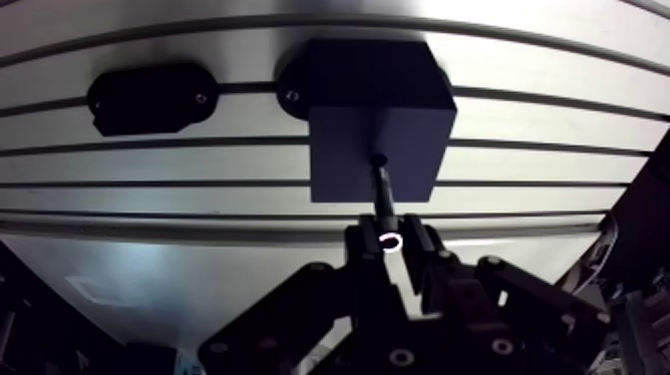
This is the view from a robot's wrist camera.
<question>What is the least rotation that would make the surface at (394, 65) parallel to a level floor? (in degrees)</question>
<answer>89</answer>
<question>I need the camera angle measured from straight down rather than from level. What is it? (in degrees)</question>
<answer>50</answer>
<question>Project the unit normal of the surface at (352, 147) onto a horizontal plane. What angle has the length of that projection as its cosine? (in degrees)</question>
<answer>89</answer>
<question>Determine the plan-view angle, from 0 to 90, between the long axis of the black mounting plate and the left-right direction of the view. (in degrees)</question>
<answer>3</answer>
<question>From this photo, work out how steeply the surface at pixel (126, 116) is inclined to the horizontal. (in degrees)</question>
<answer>28</answer>
